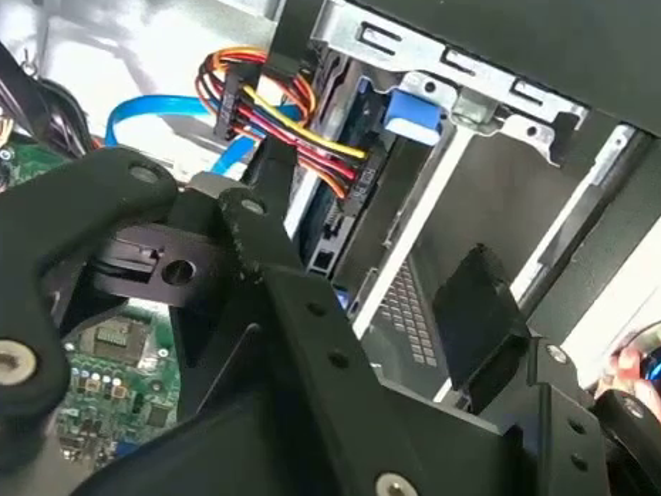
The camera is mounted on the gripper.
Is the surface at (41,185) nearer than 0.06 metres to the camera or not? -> No
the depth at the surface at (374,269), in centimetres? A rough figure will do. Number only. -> 21
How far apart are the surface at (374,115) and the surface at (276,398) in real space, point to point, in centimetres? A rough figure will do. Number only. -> 12
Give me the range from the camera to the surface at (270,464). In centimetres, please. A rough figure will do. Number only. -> 7
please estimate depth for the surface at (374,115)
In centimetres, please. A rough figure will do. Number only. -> 18
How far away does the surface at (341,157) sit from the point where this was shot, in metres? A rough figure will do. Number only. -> 0.18
